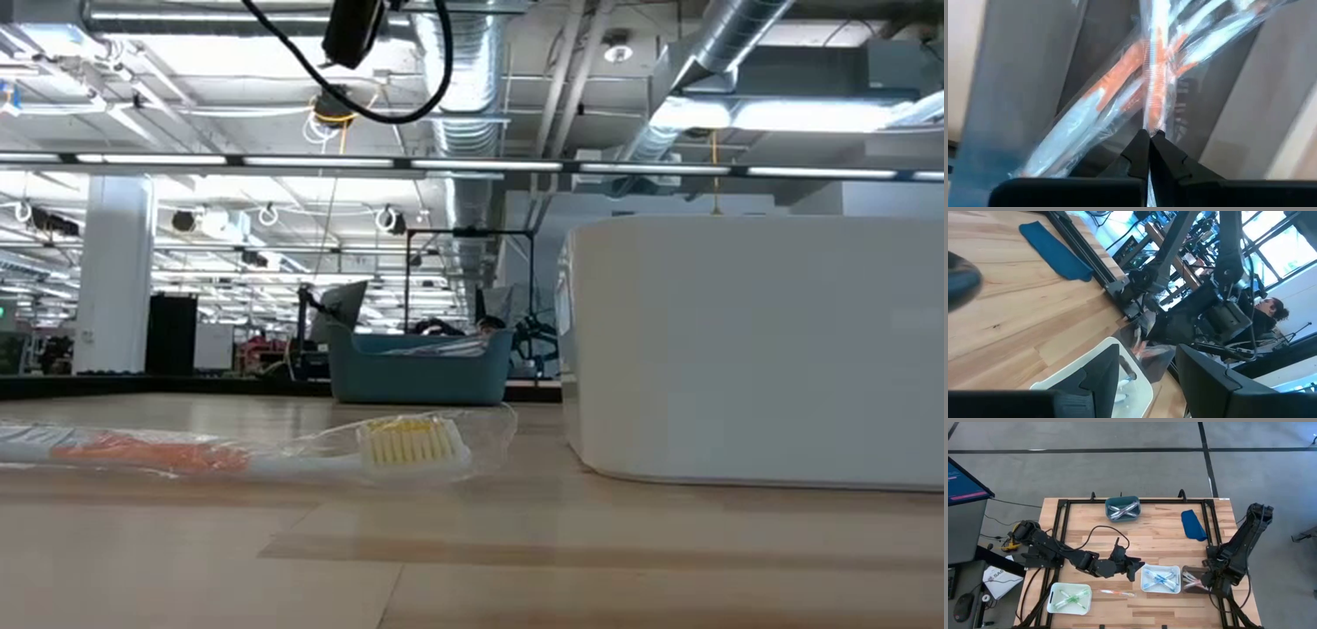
Let me know the depth of the orange-and-white plastic toothbrush located at (1152, 61).
11.2 cm.
Can you tell if the surface at (1244, 7) is more than 6.3 cm away from the camera? True or false?
True.
Estimate the distance that separates the orange-and-white plastic toothbrush located at (1152, 61) and the surface at (1222, 7).
6.0 cm.
depth from camera for the surface at (1222, 7)
12.5 cm.
Please tell me the depth of the surface at (1068, 143) as seen from the camera.
14.3 cm.
Guess how far the surface at (975, 132) is from the lens.
15.3 cm.
Determine the distance from the surface at (1244, 7) to the surface at (1021, 93).
16.7 cm.
